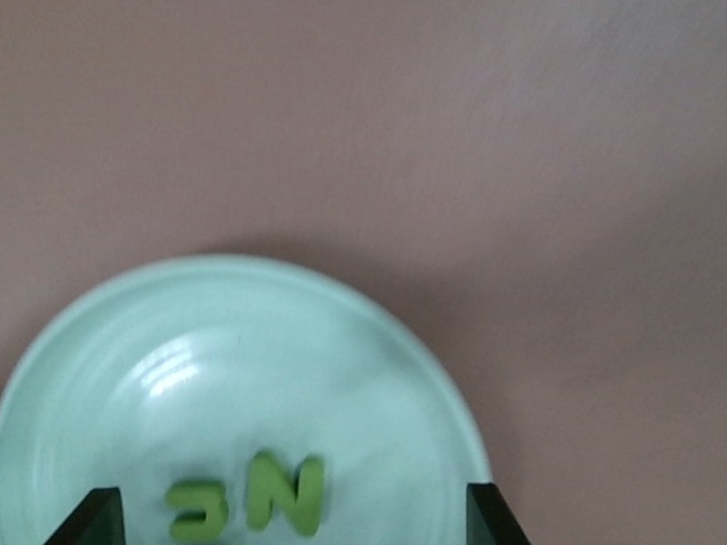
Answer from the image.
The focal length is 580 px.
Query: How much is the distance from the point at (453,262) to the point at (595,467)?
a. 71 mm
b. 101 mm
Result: b
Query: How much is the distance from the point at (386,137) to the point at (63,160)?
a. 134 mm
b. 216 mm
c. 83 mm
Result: a
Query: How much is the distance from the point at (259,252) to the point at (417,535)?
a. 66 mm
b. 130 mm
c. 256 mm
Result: b
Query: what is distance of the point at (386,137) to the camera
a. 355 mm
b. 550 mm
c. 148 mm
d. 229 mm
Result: d
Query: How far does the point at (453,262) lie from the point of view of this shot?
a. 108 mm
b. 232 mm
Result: b
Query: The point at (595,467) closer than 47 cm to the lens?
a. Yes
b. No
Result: a
